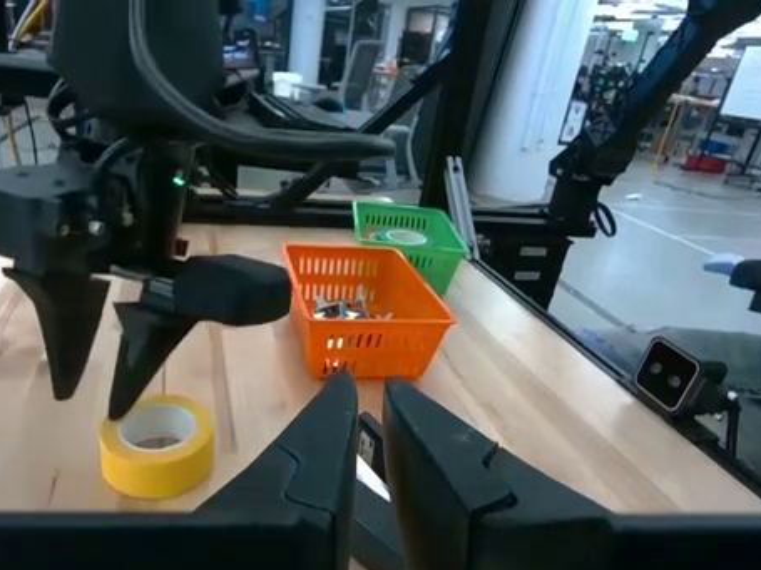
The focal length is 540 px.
[request] Turning the camera which way, left or right, would succeed in moving the yellow tape roll toward the centre of the frame?
(A) right (B) left
[reply] B
[request] Would the right arm have the shorter reach to the yellow tape roll, if arms stood at the photo's left and right edges?
(A) no (B) yes
[reply] A
